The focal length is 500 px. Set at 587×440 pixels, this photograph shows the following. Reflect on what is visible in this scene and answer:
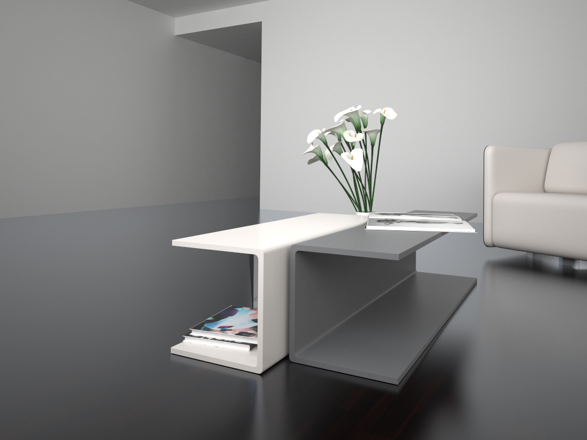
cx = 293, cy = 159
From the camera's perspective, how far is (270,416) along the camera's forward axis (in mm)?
1058

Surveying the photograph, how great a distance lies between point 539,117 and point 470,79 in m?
0.72

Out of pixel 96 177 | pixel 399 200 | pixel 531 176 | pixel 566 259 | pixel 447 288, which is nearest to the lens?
pixel 447 288

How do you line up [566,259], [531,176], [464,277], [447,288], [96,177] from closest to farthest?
[447,288]
[464,277]
[566,259]
[531,176]
[96,177]

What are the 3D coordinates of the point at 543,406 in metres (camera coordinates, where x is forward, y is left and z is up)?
(1.11, -0.55, -0.54)

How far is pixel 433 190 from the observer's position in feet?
16.5

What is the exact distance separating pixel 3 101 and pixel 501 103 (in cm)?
470

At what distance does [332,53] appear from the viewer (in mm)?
5599

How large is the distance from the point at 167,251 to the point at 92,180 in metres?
3.03

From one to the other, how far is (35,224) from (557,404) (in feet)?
13.9

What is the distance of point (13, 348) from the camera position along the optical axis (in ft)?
4.69

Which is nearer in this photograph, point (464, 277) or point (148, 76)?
point (464, 277)

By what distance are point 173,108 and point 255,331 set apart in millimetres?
5649

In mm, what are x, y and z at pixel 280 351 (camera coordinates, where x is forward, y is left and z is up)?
(1344, 36, -511)

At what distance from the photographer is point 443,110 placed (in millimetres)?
4981

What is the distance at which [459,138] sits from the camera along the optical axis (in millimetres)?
4898

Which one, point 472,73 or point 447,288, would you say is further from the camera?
point 472,73

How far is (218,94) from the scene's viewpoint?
758cm

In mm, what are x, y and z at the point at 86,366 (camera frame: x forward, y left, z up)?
(1305, 534, -537)

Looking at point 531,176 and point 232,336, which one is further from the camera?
point 531,176

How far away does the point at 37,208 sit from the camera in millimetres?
5092

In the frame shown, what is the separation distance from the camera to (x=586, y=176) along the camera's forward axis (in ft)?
10.1

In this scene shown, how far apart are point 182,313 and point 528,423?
1.15 metres
